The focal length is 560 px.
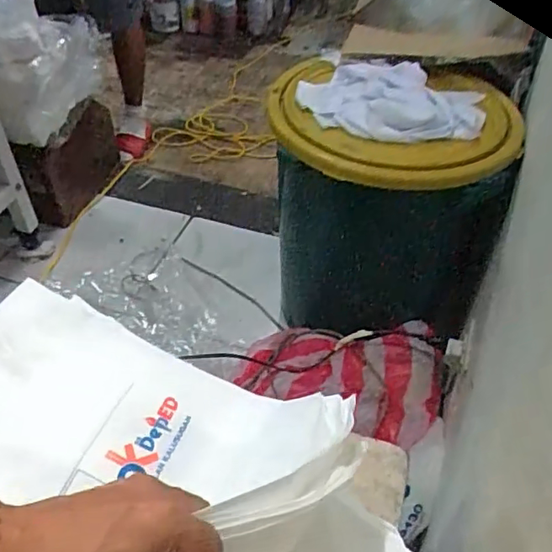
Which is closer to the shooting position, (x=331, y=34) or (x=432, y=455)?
(x=432, y=455)

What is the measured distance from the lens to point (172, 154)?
1.86 metres

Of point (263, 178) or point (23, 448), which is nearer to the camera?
point (23, 448)

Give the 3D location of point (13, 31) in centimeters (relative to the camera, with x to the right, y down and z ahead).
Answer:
(-60.2, -55.9, 128.4)

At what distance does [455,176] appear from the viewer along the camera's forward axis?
2.767 ft

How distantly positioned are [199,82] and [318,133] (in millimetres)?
1421

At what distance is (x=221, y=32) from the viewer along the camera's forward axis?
8.348 feet

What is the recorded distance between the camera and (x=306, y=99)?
3.348 ft

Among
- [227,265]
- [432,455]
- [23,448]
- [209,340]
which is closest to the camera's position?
[23,448]

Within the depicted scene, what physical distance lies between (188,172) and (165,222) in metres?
0.31

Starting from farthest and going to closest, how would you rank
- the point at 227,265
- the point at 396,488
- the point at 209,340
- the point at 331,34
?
the point at 331,34
the point at 227,265
the point at 209,340
the point at 396,488

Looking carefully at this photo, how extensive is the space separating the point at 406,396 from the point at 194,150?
1197 mm

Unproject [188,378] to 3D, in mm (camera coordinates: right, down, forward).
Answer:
(-88, 103, 567)

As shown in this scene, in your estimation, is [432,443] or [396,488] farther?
[432,443]

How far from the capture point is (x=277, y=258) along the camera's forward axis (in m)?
1.50

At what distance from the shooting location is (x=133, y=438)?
0.53 m

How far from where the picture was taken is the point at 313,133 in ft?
3.09

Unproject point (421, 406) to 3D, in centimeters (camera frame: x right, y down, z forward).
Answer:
(26.1, 23.5, 101.0)

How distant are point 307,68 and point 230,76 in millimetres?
1180

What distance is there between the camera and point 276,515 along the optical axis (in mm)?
370

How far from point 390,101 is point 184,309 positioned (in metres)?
0.59

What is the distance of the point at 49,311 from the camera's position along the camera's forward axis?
589 mm

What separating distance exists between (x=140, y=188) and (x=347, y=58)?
785mm
